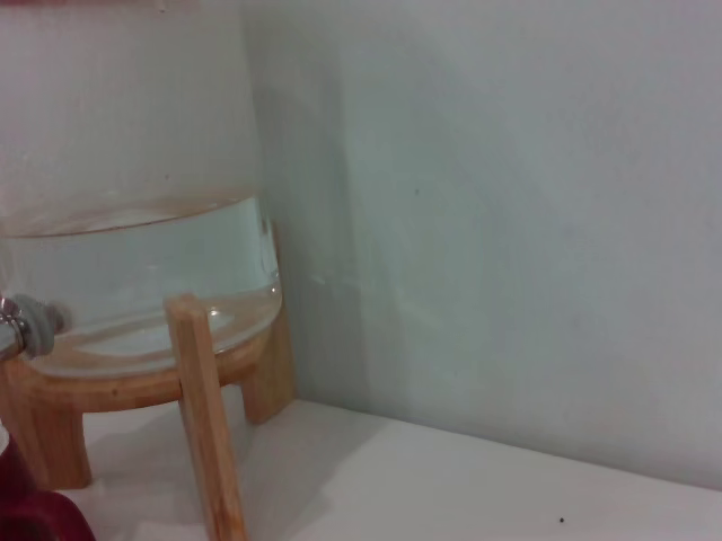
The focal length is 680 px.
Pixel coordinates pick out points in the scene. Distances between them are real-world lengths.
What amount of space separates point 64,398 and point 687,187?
33.4 centimetres

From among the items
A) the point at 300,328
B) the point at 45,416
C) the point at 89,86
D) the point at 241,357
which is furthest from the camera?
the point at 300,328

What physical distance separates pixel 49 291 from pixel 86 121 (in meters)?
0.09

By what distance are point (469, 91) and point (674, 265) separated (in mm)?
148

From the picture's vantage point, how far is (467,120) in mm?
402

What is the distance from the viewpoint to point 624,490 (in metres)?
0.41

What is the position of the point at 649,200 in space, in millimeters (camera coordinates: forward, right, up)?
(367, 150, 40)

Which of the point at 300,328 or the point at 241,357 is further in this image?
the point at 300,328

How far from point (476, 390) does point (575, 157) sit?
0.561 ft

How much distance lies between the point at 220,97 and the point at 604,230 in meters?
0.22

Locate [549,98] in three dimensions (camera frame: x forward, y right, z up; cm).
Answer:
(37.5, 9.9, 9.6)

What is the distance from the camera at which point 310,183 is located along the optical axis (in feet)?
1.55

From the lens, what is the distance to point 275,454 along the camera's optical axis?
0.47 m

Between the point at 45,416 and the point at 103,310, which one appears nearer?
the point at 103,310

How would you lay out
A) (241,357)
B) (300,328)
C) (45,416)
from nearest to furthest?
1. (241,357)
2. (45,416)
3. (300,328)

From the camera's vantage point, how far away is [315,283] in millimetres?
501

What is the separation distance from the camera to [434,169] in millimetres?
423

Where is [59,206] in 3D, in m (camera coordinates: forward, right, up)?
(0.337, -0.151, 0.033)

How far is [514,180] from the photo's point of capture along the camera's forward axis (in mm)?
400

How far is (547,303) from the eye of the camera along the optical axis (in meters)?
0.41

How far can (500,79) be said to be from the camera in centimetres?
38.5

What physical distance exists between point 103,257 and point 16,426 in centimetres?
15.8
